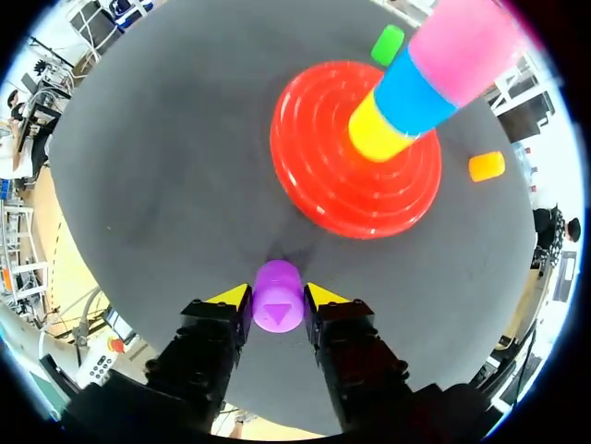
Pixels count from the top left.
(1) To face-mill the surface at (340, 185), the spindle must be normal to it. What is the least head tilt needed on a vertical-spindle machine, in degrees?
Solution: 1
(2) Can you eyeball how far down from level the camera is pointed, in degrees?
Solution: 86
